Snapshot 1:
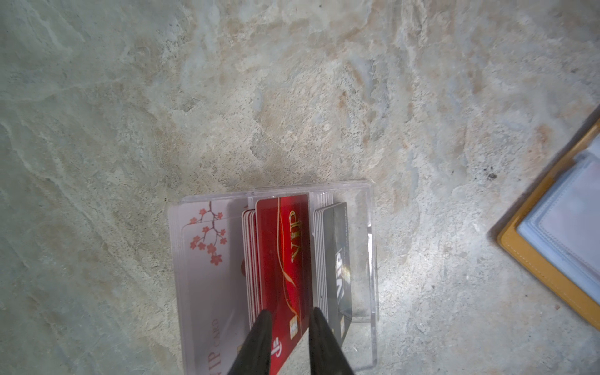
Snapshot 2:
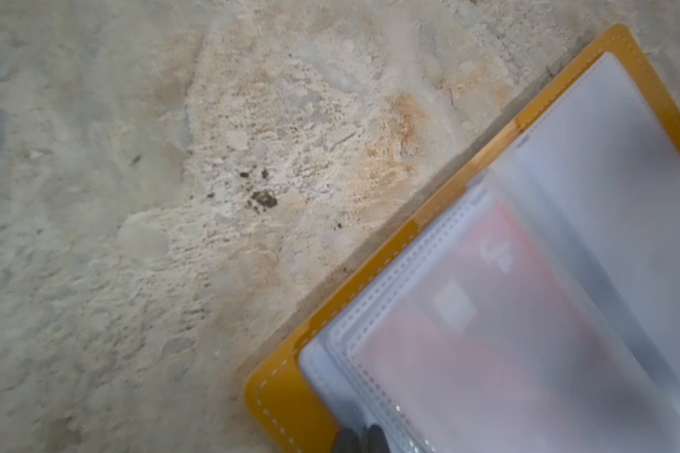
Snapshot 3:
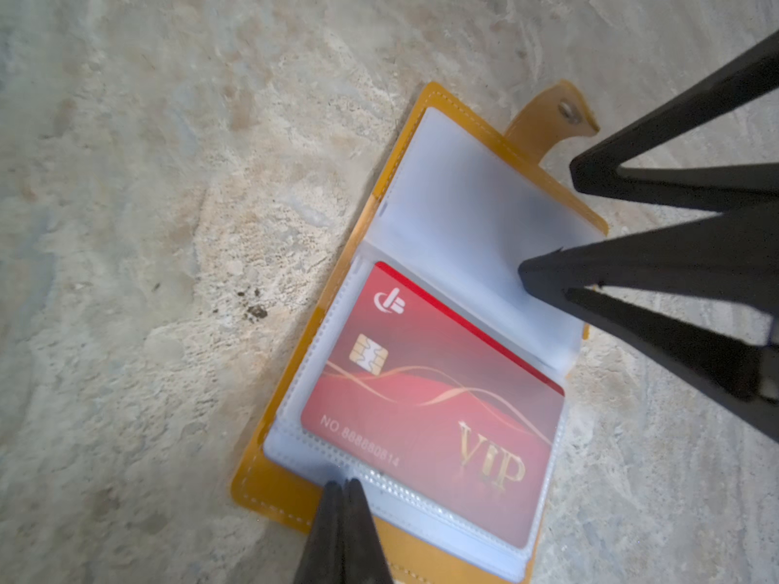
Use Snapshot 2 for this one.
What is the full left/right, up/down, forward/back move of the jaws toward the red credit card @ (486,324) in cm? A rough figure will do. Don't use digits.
Right by three centimetres, up by two centimetres and forward by two centimetres
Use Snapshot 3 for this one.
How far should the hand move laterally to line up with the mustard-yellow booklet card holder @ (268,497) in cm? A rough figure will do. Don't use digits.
Left by two centimetres
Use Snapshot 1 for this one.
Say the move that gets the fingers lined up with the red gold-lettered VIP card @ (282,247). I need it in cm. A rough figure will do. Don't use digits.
Left by zero centimetres and up by one centimetre
